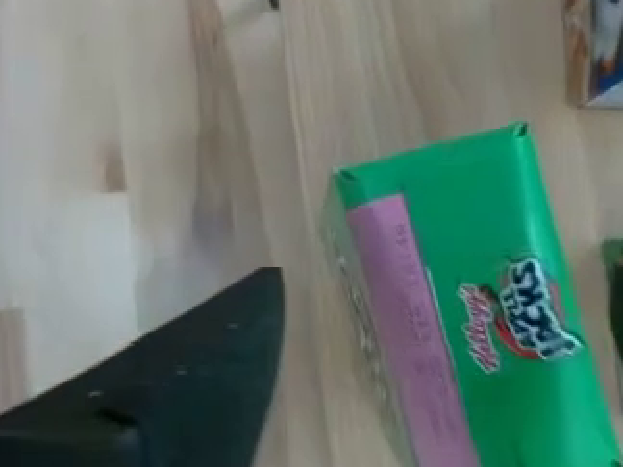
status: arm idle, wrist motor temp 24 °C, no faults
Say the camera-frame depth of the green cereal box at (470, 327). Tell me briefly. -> Looks like 119 millimetres.
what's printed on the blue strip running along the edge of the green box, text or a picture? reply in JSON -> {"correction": "the strip is pink/purple, not blue", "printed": "text"}
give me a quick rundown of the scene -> A green Kellogg's box with a pinkish-purple strip lies on a light wood surface. A dark gripper part comes in from the lower left, and bits of other items are cut off at the right edge. The image is a bit blurry.
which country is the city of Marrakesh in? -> Marrakesh is in Morocco.
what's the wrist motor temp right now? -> 24 °C
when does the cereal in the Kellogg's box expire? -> can't tell from the photo
